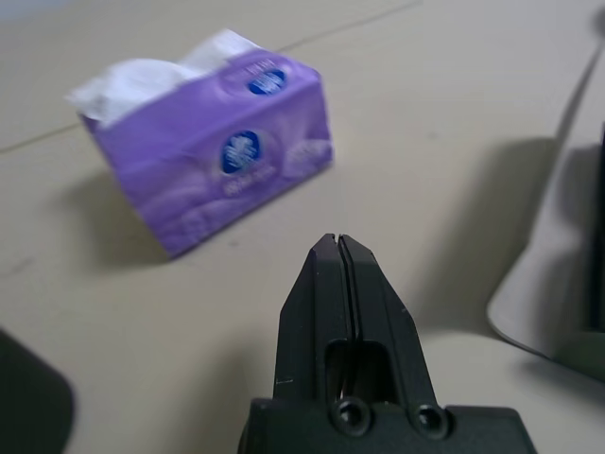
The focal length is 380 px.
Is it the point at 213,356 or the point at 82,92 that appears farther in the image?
the point at 82,92

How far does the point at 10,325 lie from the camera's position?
19.3 centimetres

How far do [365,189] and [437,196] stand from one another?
0.135ft

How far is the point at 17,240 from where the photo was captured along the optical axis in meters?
0.239

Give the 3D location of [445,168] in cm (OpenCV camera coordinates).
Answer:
(8.7, -3.7, 22.4)

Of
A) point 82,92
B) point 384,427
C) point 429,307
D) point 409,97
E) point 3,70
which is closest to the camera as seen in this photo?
point 384,427

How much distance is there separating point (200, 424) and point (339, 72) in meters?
0.294

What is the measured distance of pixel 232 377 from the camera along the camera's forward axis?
157mm

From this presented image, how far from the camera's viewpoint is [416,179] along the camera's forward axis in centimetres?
22.3

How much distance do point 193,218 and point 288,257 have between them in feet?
0.178

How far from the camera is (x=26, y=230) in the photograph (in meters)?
0.244

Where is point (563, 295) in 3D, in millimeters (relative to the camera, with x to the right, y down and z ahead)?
(112, 28, 157)

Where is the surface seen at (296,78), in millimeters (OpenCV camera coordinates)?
(-3, -81, 198)

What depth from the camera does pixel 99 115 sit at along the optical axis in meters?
0.193

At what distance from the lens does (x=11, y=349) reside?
13.0 centimetres

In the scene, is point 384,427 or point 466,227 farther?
point 466,227

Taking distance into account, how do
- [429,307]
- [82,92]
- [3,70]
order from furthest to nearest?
[3,70] > [82,92] > [429,307]

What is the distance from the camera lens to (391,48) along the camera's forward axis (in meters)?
0.348

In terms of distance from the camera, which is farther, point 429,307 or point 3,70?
point 3,70

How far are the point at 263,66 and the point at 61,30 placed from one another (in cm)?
52.9

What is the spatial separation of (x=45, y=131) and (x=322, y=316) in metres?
0.360

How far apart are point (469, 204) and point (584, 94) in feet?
0.461

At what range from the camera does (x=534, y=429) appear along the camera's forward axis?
0.128 metres
